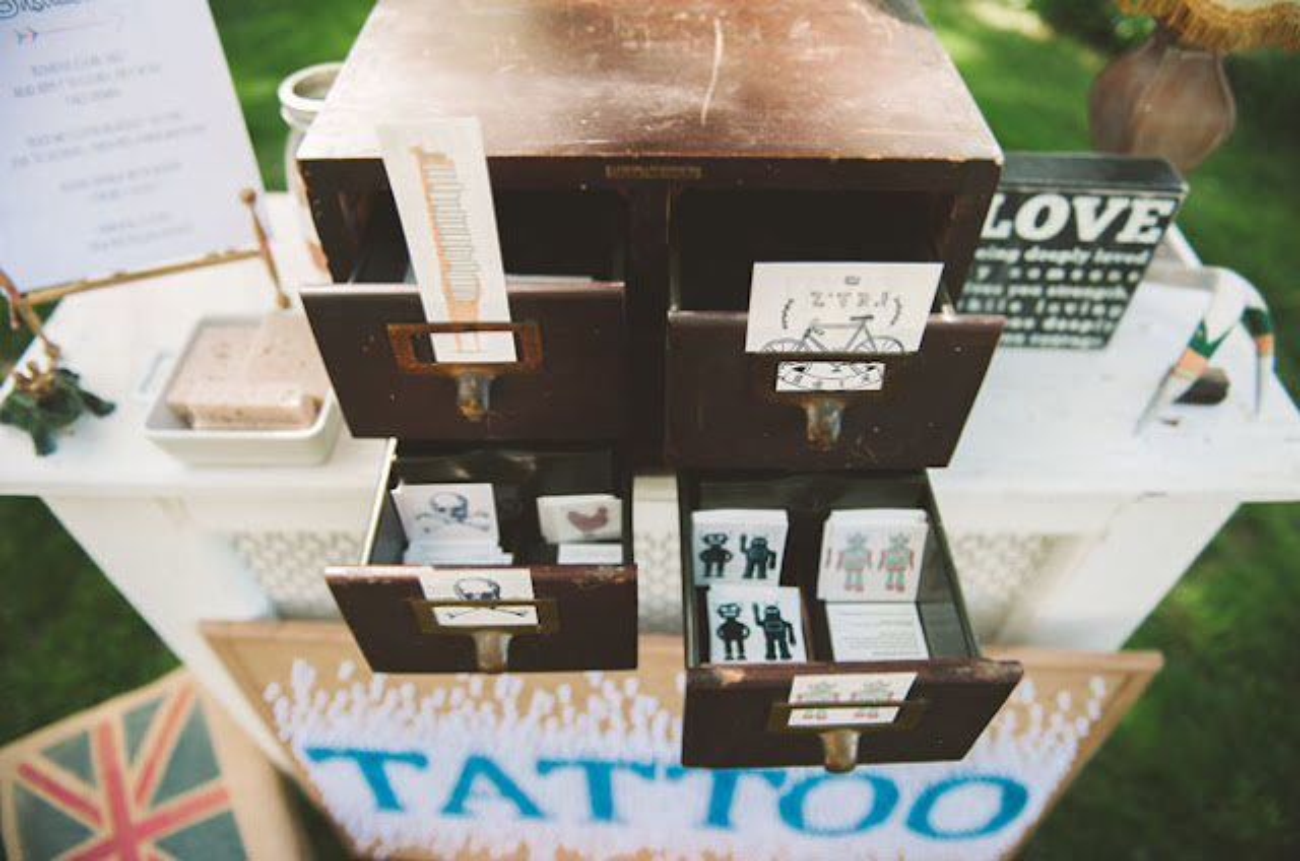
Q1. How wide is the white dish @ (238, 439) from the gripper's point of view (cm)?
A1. 11.8 centimeters

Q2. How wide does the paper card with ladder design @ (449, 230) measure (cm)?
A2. 4.3 centimeters

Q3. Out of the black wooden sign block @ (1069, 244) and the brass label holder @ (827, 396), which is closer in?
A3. the brass label holder

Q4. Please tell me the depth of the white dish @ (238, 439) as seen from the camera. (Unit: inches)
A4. 27.2 inches

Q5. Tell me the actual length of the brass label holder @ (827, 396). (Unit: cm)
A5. 8.0 centimeters

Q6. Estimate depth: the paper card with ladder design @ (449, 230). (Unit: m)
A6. 0.540 meters

